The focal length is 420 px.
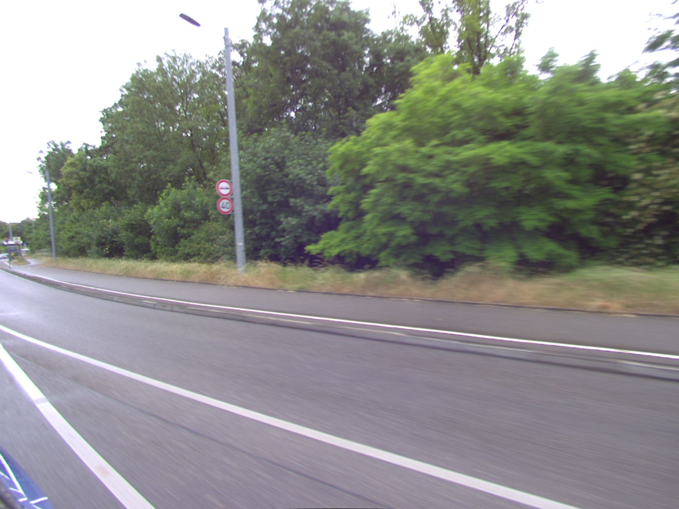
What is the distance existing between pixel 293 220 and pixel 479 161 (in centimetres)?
811

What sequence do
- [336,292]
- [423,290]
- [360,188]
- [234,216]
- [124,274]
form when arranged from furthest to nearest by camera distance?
1. [124,274]
2. [234,216]
3. [360,188]
4. [336,292]
5. [423,290]

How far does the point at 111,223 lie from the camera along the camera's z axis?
3135 centimetres

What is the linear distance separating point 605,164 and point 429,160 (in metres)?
4.48

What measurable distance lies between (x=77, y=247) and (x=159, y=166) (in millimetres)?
15111

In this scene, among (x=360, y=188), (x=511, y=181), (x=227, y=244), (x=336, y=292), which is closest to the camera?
(x=511, y=181)

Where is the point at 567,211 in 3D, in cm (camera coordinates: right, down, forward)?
(547, -102, 1015)

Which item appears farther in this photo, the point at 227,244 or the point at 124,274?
the point at 124,274

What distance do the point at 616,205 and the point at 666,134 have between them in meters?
2.03

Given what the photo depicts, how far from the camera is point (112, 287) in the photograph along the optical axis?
55.0ft

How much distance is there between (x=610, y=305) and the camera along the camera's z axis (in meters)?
7.83

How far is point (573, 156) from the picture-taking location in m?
9.98

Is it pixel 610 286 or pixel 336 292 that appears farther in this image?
pixel 336 292

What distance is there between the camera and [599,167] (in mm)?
11356

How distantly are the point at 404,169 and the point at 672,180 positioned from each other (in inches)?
256

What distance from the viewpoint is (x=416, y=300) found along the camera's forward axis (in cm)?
988

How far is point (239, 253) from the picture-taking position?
58.5 ft

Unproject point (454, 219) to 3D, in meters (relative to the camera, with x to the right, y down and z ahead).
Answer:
(3.02, -0.89, 11.09)

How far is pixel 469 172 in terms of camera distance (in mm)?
9858

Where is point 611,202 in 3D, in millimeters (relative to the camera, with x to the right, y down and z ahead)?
(7358, -1368, 11438)

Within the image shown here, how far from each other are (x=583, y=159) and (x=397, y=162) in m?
4.29

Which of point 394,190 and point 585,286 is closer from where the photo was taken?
point 585,286

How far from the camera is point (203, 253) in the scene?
22.0m
